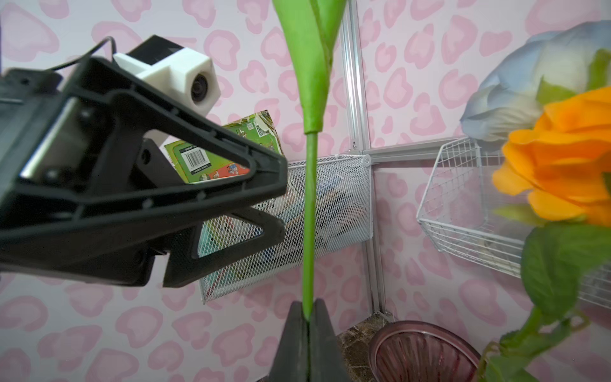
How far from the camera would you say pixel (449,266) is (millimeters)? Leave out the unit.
432
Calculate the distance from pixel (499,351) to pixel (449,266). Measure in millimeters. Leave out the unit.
319
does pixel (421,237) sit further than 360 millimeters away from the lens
Yes.
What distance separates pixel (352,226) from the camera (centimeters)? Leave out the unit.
43.7
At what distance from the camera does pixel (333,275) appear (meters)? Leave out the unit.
0.553
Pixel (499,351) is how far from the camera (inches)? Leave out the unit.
6.1
